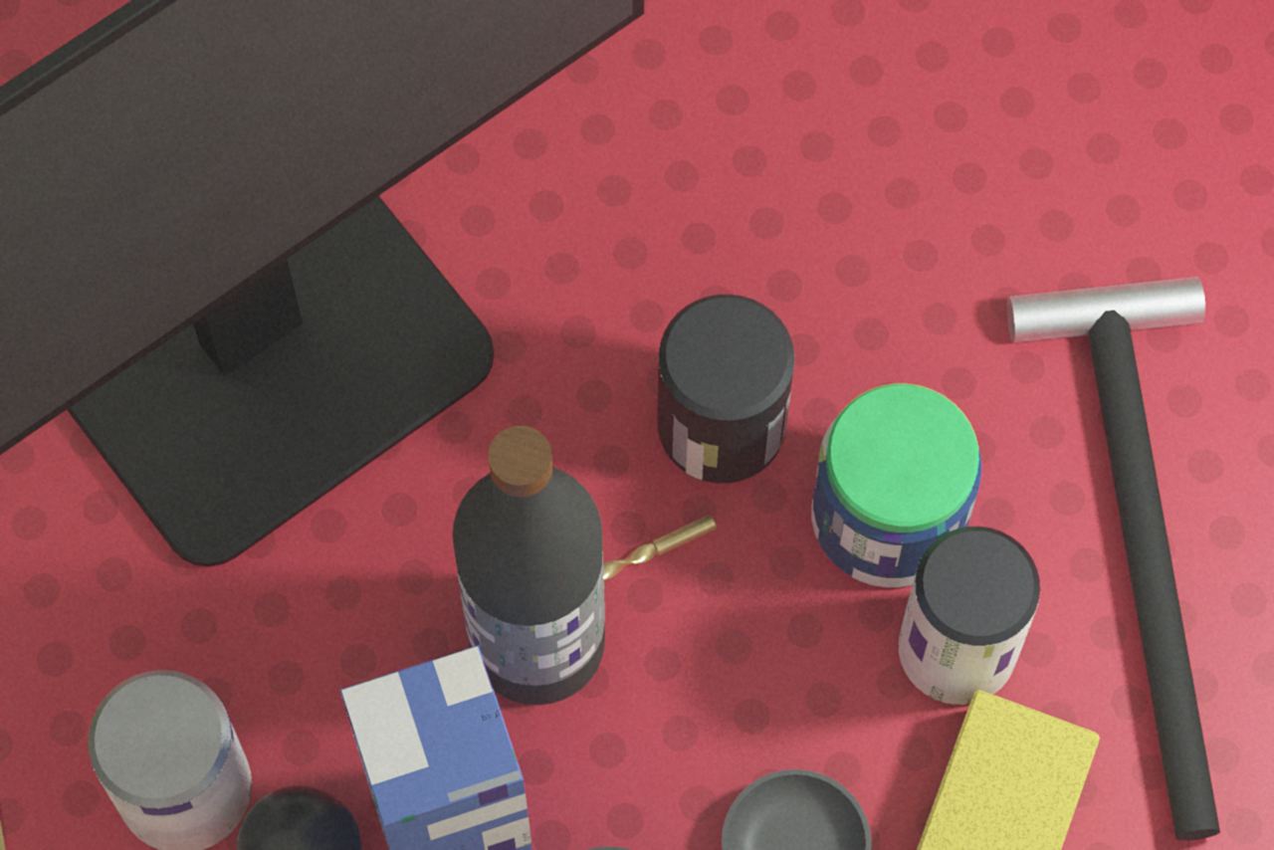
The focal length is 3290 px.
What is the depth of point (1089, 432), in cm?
188.2
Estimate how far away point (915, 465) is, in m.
1.764
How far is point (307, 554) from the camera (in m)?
1.855
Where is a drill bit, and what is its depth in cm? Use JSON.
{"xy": [662, 544], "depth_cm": 184.8}
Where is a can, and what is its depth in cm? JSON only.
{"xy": [967, 613], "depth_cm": 171.6}
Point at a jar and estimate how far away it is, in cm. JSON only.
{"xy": [893, 482], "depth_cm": 176.1}
